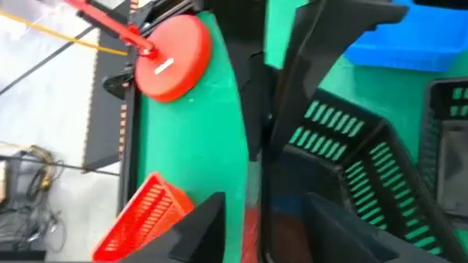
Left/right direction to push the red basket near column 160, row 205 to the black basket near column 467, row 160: right.
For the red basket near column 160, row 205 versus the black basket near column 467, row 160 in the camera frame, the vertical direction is down.
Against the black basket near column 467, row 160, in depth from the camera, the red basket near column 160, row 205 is farther.
